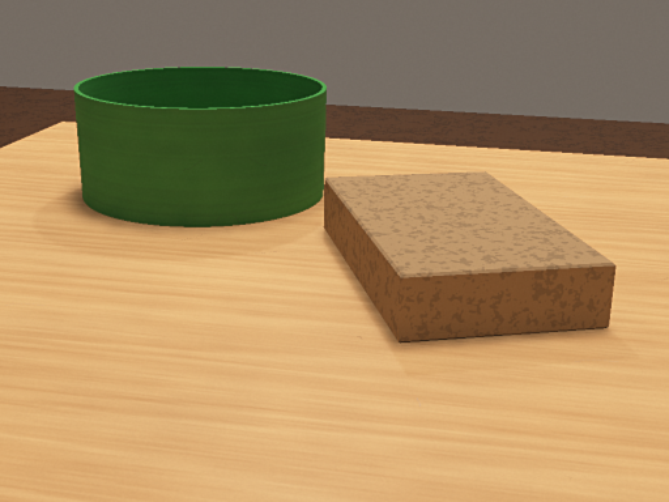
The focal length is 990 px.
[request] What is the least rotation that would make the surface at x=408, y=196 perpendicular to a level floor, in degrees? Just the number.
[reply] 90
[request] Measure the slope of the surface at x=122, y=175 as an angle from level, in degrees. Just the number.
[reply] 89
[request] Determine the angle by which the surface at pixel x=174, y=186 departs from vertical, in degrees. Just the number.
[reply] 1
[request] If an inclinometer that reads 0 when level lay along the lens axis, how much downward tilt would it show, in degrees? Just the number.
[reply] 19
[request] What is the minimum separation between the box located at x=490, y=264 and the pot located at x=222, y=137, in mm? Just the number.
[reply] 22
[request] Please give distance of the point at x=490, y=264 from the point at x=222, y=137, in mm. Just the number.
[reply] 138
